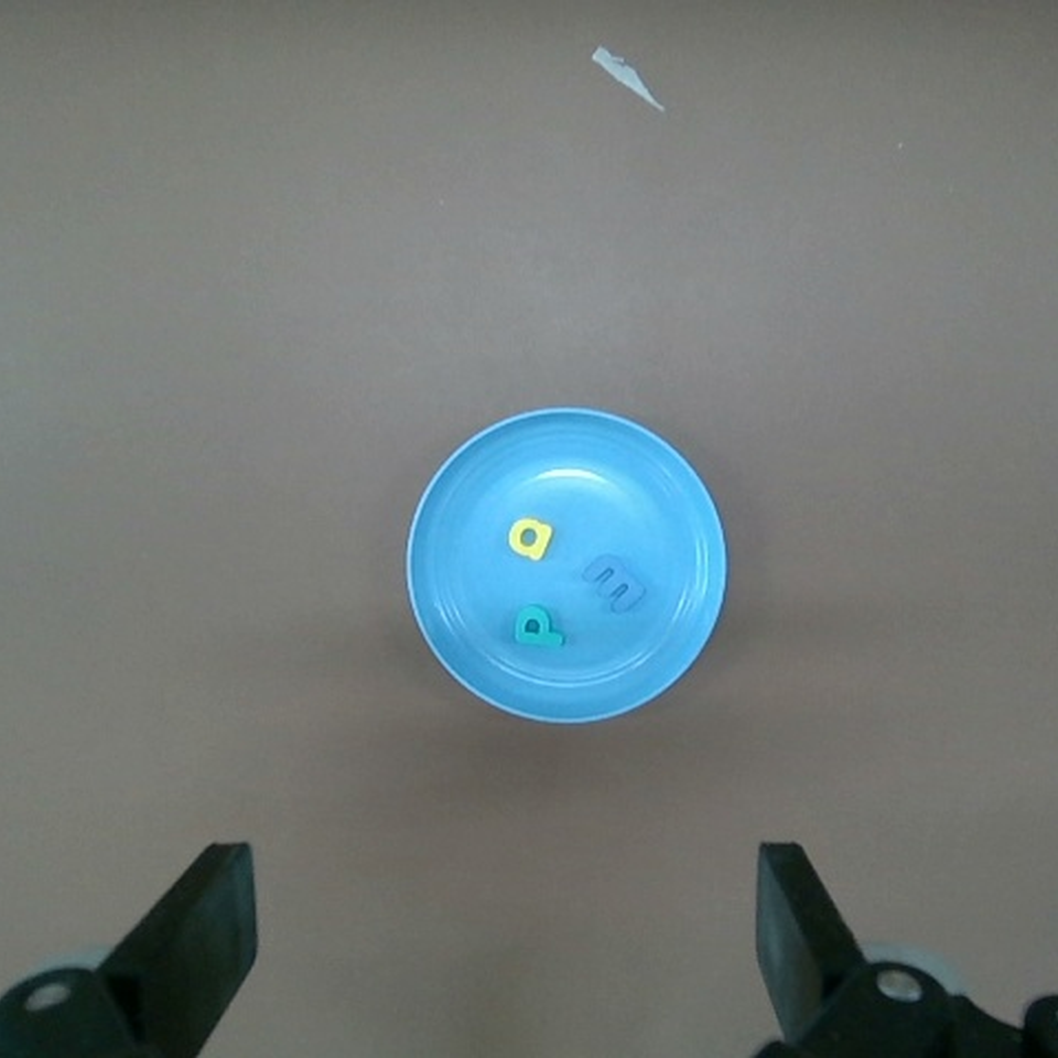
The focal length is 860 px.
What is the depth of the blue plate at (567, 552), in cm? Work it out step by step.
Actual span ≈ 19.7 cm
Edge pixels: (408, 565), (724, 565)
Span in pixels = 724 - 408 = 316 px
Depth = focal length * actual span / span in pixels = 860 * 19.7 / 316 = 53.6 cm
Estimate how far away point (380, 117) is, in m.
0.53
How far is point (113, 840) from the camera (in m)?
0.59
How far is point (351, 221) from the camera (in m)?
0.54
